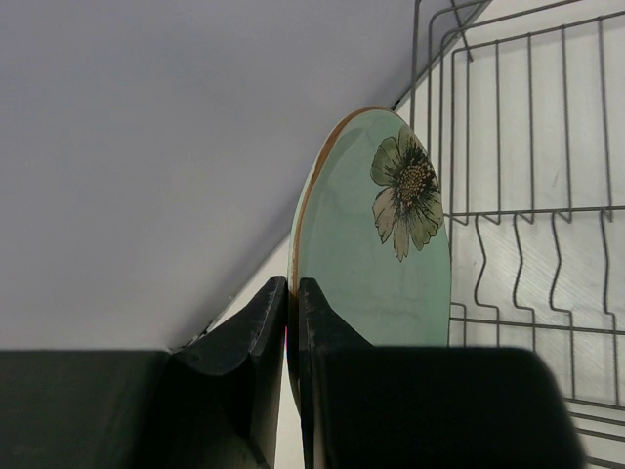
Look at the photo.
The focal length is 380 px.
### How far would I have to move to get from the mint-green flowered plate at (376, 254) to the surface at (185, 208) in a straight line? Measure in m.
Around 0.296 m.

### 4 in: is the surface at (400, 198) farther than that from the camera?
Yes.

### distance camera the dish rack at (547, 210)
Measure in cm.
Maybe 37.4 cm.

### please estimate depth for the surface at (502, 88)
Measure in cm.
Approximately 42.0 cm.

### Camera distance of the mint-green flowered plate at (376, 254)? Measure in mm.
Roughly 186 mm.

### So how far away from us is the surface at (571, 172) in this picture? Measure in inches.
14.7 in.

